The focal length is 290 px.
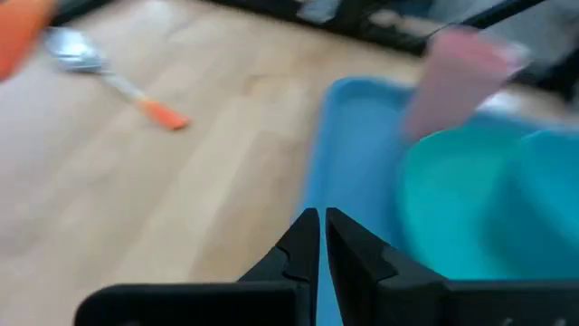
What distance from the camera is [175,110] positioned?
1.033 feet

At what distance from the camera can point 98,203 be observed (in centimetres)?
22.8

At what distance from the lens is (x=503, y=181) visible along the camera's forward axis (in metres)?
0.221

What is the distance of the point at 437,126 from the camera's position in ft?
1.023

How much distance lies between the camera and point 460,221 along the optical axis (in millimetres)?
266

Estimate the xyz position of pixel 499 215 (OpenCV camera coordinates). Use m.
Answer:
(0.161, 0.039, 0.224)

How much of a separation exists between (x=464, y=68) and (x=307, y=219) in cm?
24.8

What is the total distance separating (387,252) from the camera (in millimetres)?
70

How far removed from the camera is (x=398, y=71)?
1.526ft

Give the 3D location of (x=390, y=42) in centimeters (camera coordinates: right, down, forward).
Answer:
(16.7, -21.0, 49.3)

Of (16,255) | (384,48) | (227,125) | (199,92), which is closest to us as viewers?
(16,255)

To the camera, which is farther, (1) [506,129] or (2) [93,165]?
(1) [506,129]

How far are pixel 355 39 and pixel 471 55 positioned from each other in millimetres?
245

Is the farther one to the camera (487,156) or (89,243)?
(487,156)

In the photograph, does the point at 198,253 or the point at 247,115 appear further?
the point at 247,115

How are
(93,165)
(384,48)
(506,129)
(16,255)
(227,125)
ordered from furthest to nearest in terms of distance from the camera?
(384,48), (506,129), (227,125), (93,165), (16,255)

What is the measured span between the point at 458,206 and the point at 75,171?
0.343 meters

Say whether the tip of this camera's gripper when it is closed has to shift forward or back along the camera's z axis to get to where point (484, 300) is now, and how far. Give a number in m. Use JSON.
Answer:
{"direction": "back", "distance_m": 0.074}

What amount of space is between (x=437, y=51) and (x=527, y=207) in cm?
16.0

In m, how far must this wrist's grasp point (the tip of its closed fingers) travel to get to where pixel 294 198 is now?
0.154

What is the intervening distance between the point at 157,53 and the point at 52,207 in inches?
9.57

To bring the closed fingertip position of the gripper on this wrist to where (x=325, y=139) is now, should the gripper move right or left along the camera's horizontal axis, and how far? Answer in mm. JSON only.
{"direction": "right", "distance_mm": 24}

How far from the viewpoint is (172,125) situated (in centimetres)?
29.6

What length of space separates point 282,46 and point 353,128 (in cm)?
19.9

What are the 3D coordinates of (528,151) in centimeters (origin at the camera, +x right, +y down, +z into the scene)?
(20.3, -1.2, 24.8)

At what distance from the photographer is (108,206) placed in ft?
0.748

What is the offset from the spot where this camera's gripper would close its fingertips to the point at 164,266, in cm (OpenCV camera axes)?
(-10.0, 5.2, 9.5)
